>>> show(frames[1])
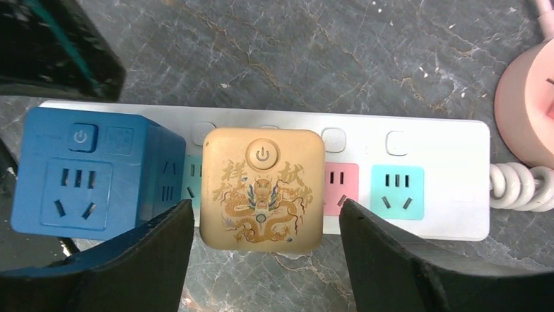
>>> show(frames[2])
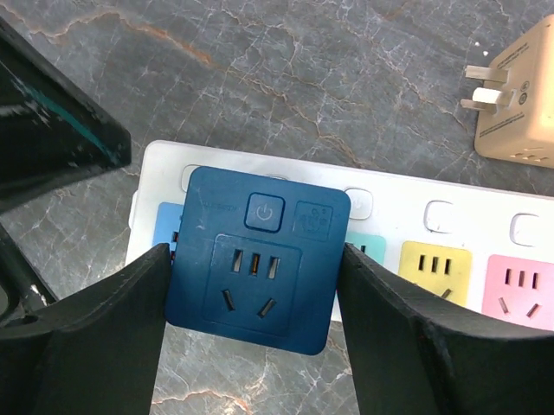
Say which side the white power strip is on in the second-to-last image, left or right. right
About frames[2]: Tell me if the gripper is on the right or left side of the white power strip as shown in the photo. left
